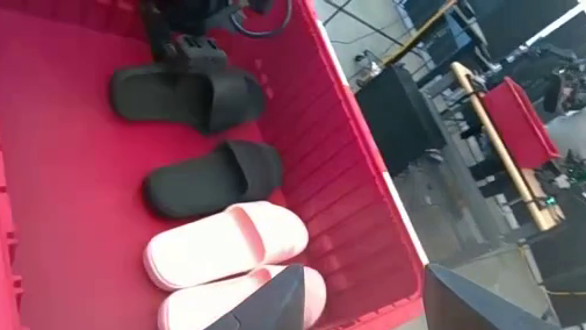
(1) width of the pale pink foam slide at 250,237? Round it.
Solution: 8 cm
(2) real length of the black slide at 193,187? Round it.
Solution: 21 cm
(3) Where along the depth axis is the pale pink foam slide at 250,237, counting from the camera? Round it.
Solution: 52 cm
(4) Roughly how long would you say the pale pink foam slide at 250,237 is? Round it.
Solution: 22 cm
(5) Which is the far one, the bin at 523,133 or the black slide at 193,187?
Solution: the bin
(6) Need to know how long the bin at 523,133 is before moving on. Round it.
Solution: 50 cm
